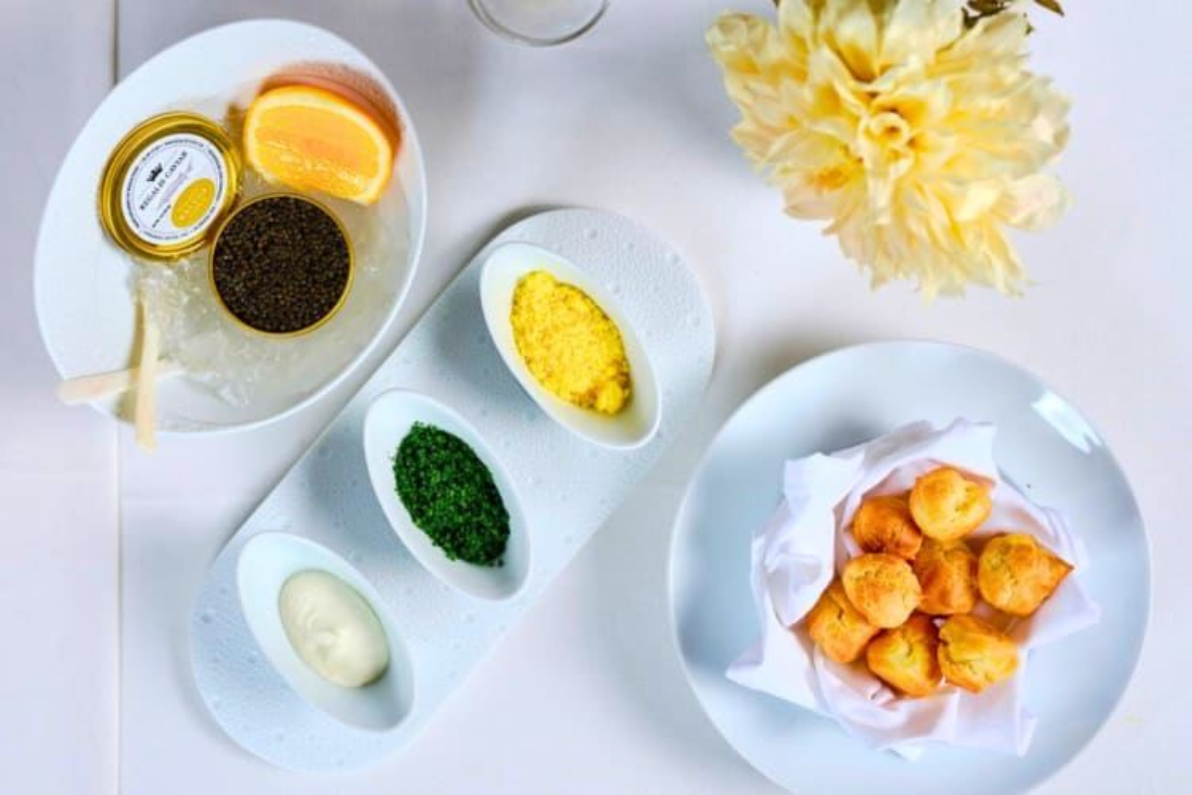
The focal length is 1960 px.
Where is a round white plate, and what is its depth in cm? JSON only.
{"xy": [105, 269], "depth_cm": 85.7}
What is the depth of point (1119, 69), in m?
0.895
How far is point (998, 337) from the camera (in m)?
0.900
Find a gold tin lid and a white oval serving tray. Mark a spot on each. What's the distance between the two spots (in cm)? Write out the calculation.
Gold tin lid: at (169, 185), depth ≈ 86.1 cm
White oval serving tray: at (525, 453), depth ≈ 89.5 cm
Gap in the image plane ≈ 19.5 cm
Depth gap = 89.5 − 86.1 = 3.4 cm
Total distance = √(gap in the image plane² + depth gap²) = √(19.5² + 3.4²) = 19.8 cm
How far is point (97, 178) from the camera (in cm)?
84.6
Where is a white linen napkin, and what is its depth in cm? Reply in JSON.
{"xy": [828, 547], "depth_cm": 83.4}
